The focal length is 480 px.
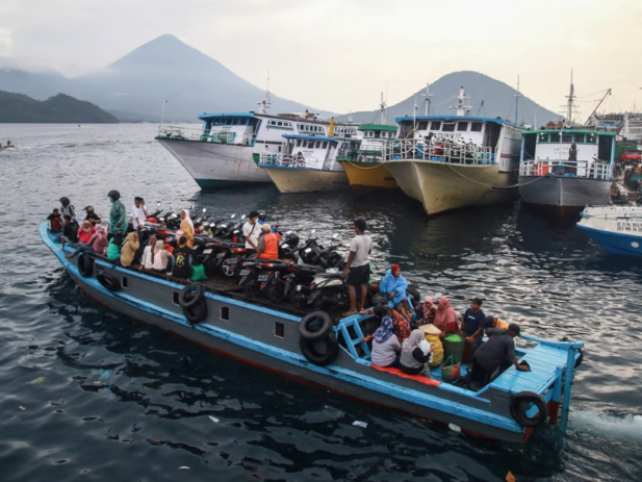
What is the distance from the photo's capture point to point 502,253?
22547 millimetres

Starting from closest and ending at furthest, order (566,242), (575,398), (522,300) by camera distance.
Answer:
(575,398) → (522,300) → (566,242)

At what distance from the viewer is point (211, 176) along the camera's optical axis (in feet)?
135

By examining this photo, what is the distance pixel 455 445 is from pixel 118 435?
6100 millimetres

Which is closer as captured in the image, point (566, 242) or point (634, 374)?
point (634, 374)

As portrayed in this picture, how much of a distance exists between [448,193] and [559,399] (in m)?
23.9

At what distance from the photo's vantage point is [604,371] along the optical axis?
11310 mm

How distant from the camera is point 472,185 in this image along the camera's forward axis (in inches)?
1265

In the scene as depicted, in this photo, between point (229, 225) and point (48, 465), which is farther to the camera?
point (229, 225)

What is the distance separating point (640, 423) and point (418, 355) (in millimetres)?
4616

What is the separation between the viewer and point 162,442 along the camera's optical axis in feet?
28.1

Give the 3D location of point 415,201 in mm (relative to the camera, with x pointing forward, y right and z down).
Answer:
(37416, 7403, -3093)

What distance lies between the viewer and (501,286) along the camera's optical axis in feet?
57.5

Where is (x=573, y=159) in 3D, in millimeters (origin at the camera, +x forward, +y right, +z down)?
(32469, 17125, -5499)

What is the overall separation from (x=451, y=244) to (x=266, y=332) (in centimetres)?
1566

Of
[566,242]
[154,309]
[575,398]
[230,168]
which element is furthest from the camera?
[230,168]

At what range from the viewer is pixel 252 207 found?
3416cm

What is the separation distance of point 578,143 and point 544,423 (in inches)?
1176

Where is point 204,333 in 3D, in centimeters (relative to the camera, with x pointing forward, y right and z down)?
(1178, -288, 229)

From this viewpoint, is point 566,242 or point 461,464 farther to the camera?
point 566,242

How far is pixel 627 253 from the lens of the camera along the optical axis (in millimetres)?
21215

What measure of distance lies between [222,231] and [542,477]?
11.2 meters

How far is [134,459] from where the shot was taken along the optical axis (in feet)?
26.6
